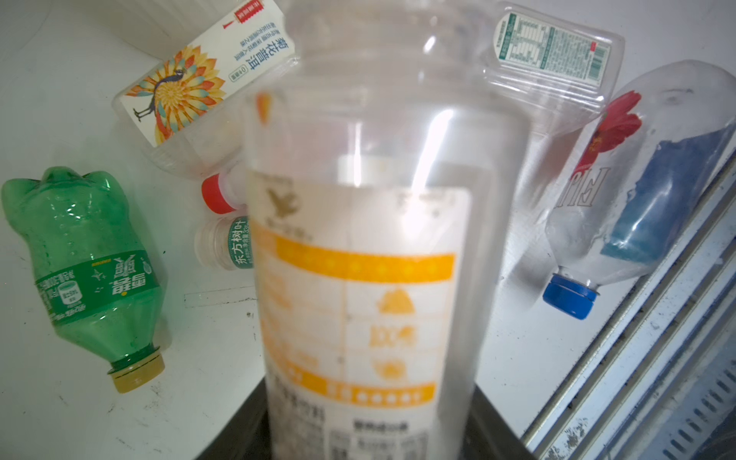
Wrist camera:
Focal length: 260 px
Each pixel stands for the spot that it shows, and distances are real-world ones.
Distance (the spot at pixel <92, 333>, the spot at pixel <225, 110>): 17.5 centimeters.
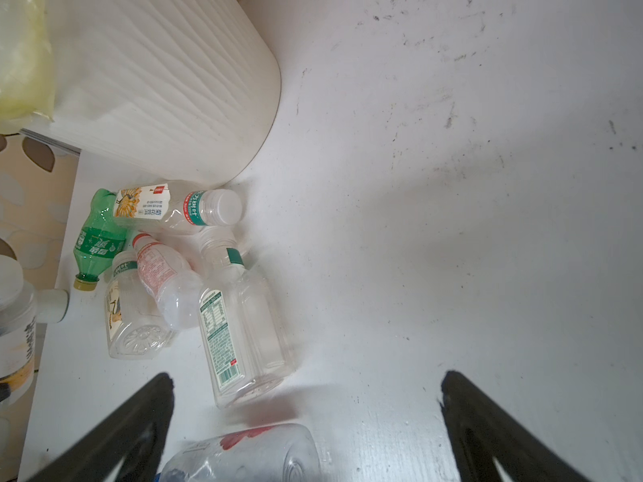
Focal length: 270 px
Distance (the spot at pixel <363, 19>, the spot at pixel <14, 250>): 83.9 centimeters.
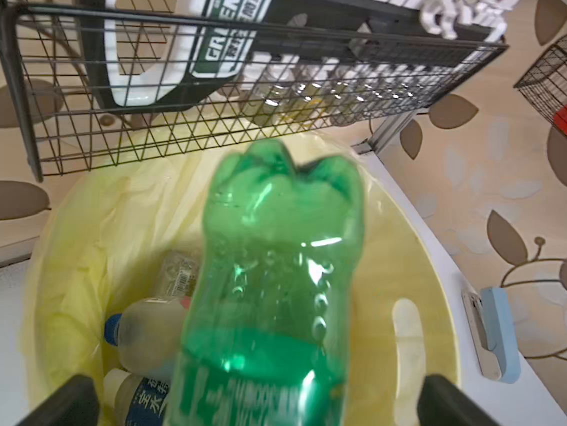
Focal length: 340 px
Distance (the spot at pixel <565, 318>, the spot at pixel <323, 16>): 76.5 centimeters.
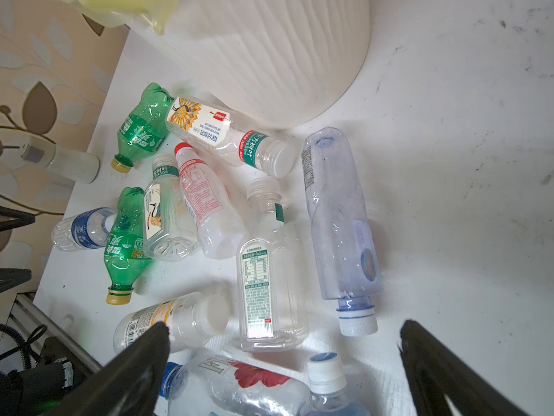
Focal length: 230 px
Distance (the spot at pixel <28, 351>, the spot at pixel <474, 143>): 75.6 centimeters.
